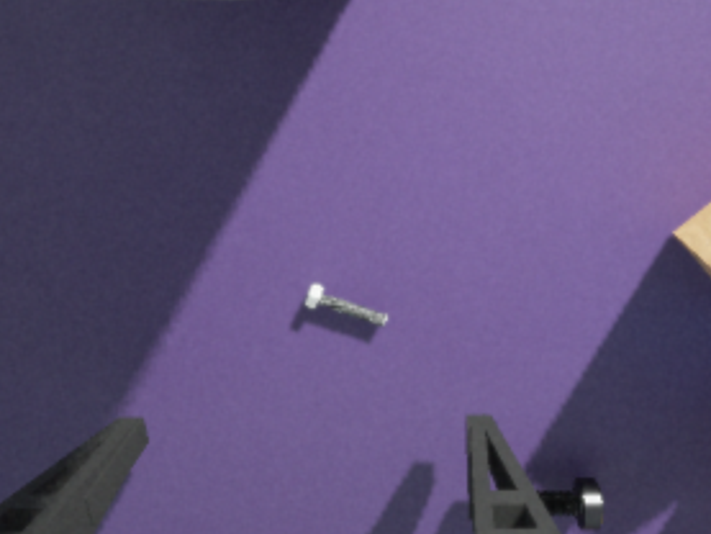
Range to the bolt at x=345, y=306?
about 12.7 centimeters
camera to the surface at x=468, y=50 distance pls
about 10.4 centimeters
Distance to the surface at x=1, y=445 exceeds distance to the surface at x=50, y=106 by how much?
about 3.8 centimeters
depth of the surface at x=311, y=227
about 12.4 centimeters
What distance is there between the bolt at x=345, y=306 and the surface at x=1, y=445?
about 9.0 centimeters
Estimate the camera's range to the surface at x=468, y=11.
about 10.1 centimeters
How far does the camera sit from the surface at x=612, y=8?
about 9.7 centimeters
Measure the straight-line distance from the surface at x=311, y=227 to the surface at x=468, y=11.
about 5.5 centimeters
